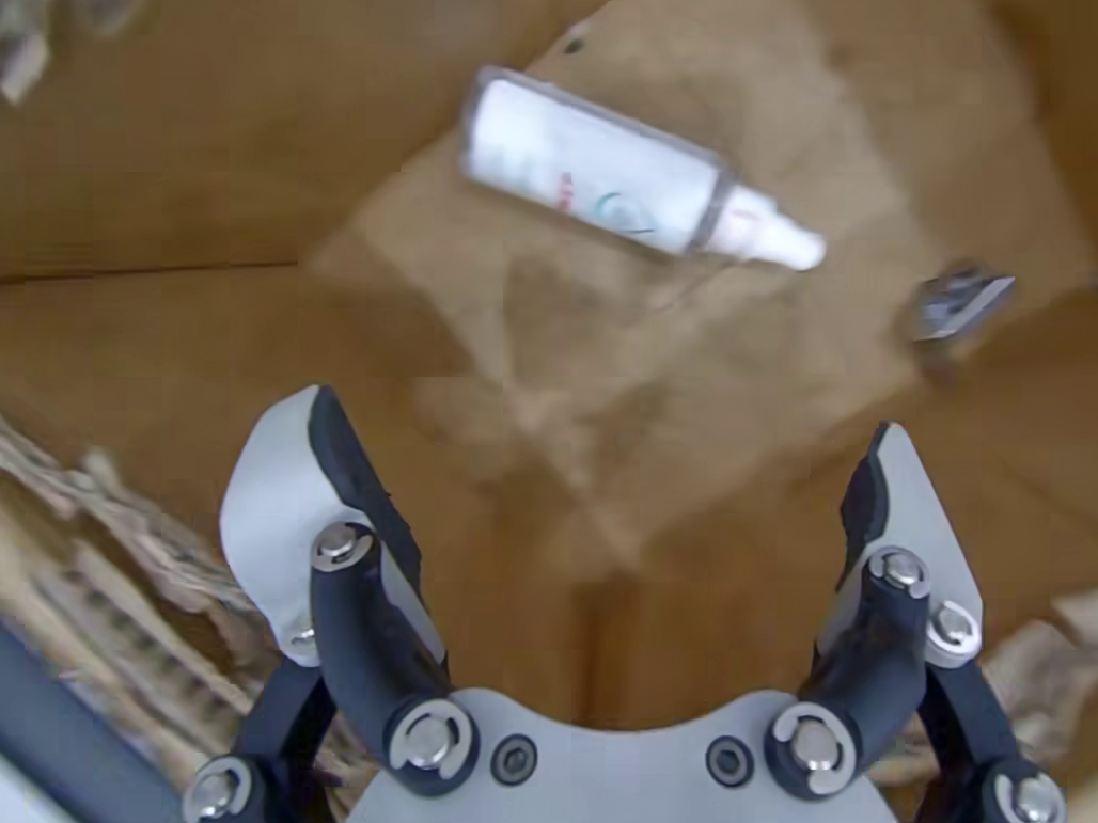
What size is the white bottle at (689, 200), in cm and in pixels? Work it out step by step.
Actual size ≈ 14.3 cm
Opposite edges: (464, 114), (825, 252)
Size in the image = √((825 − 464)² + (252 − 114)²) = 386 px
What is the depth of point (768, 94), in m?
0.20
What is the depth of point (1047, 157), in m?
0.20
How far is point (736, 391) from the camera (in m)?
0.24
